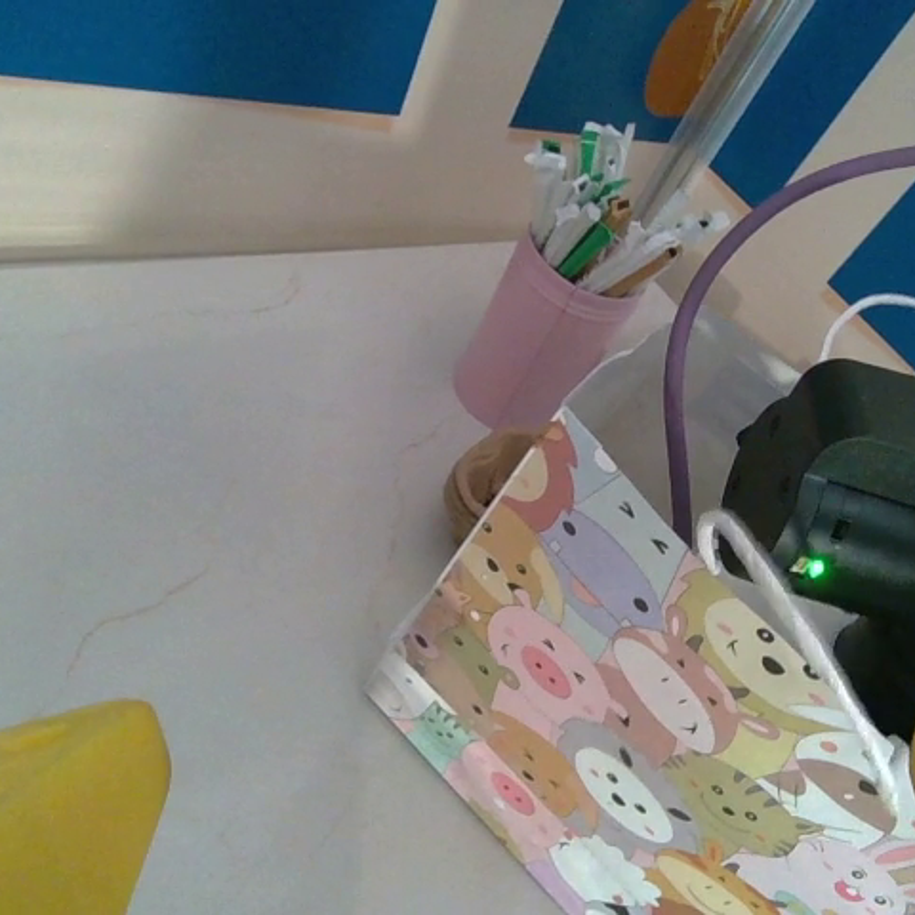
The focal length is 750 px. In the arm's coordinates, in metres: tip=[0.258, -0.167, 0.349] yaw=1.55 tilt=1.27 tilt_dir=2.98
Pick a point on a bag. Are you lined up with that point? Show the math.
Bag: at (639, 706)
Going straight down, the gripper lands: below the picture
Gap right in the picture ≈ 0.109 m
Gap up in the picture ≈ 0.093 m
Picture right, in the arm's axes = (cos(yaw), sin(yaw)) = (cos(1.55), sin(1.55)) = (0.021, 1.000)
Picture up, in the arm's axes = (-sin(yaw), cos(yaw)) = (-1.000, 0.021)
Move = gap right × picture right + gap up × picture up = 0.109 × (0.021, 1.000) + 0.093 × (-1.000, 0.021) = (-0.091, 0.111) m
New position = tip + move = (0.258, -0.167) + (-0.091, 0.111) = (0.167, -0.056) m
Distance to move = √((-0.091)² + 0.111²) = 0.144 m
Lined up (within 0.02 m)? 0.144 ≥ 0.02, so no
